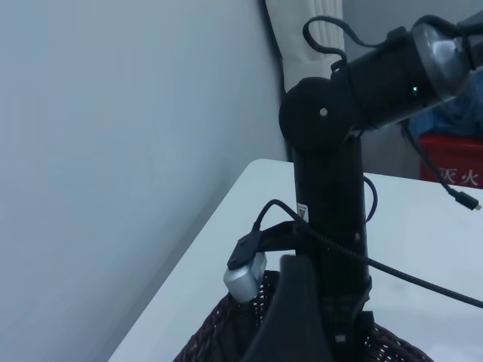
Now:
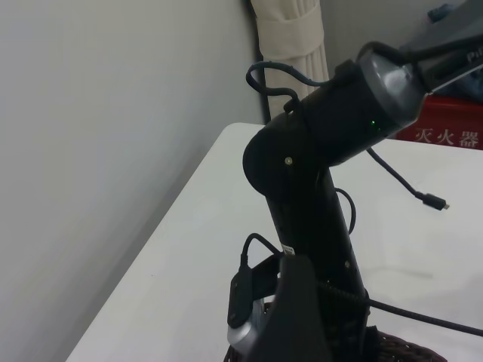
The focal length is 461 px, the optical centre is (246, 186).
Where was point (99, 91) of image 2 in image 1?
[134, 128]
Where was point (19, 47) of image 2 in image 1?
[63, 87]
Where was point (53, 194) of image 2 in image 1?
[86, 225]
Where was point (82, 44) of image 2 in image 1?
[120, 85]
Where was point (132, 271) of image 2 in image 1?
[157, 302]
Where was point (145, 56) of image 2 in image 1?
[176, 95]
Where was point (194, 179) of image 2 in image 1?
[219, 213]
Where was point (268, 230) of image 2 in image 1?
hidden
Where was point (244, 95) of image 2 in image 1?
[268, 131]
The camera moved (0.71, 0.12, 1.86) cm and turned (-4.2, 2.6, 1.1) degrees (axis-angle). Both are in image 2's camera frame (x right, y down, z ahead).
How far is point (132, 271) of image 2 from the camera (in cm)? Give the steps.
Match in image 1: (157, 302)
Lens distortion: small
Without the rotation = (157, 302) rotated by (4.2, -2.6, -1.1) degrees = (139, 269)
Disparity in x = 139 - 132 = 7 px, too small to triangulate
Depth by eye ~ 74.0 cm
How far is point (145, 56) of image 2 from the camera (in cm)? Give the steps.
Match in image 1: (176, 95)
Lens distortion: small
Without the rotation = (176, 95) rotated by (4.2, -2.6, -1.1) degrees = (151, 60)
Disparity in x = 151 - 145 = 6 px, too small to triangulate
Depth by eye ~ 76.7 cm
